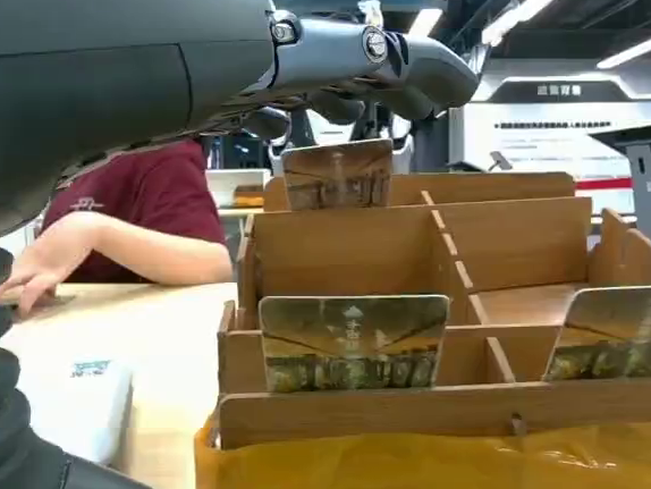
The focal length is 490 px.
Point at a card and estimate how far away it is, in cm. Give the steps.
Position in the image: (323, 336)
Opposite edges: (263, 345), (441, 339)
Apparent size = √((441 - 263)² + (345 - 339)²) = 178 px
Physical size ≈ 5.3 cm
Depth = focal length · physical size / apparent size = 490 · 5.3 / 178 = 14.6 cm
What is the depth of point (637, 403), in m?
0.16
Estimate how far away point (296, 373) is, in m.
0.15
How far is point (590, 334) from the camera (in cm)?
14.9
